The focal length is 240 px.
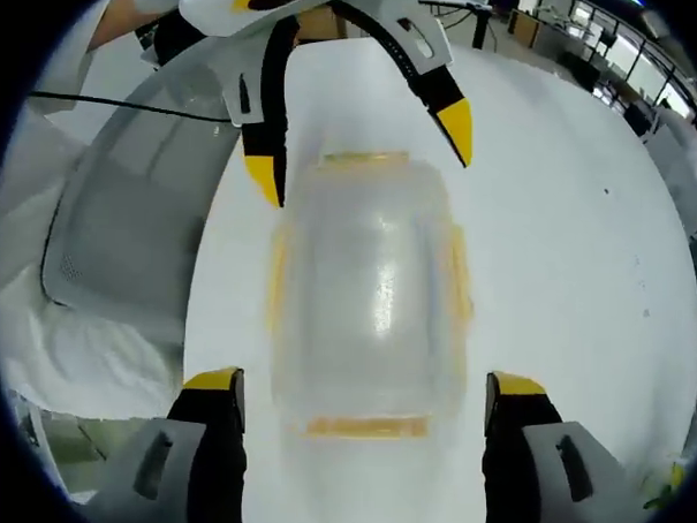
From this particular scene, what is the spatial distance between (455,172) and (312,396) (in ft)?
0.87

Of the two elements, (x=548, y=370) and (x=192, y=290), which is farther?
(x=192, y=290)

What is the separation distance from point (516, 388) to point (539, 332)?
0.509ft

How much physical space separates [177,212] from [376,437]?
1.083ft

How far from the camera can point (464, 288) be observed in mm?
194

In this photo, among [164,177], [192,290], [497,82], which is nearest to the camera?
[192,290]

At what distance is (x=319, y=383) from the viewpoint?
17.9 centimetres

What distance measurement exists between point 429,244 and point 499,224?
84 millimetres

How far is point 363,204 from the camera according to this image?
0.766 feet

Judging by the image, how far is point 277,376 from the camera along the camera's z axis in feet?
0.60

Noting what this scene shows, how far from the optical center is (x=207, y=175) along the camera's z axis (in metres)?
0.30

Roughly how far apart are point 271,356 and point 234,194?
0.619ft

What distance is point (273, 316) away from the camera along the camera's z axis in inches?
8.01

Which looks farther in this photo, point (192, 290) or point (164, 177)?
point (164, 177)

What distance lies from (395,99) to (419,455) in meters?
0.43

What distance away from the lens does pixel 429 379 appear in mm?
171

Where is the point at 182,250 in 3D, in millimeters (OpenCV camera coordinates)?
(-202, -14, 246)

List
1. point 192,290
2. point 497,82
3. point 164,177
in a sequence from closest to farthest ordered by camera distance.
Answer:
point 192,290, point 164,177, point 497,82

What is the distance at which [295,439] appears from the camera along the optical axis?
0.16 meters

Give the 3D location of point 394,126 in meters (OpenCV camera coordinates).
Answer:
(0.057, -0.173, 0.273)

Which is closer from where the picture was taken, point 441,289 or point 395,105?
point 441,289

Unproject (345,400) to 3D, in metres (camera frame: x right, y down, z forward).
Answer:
(-0.004, 0.111, 0.172)

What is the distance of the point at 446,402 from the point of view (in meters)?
0.16
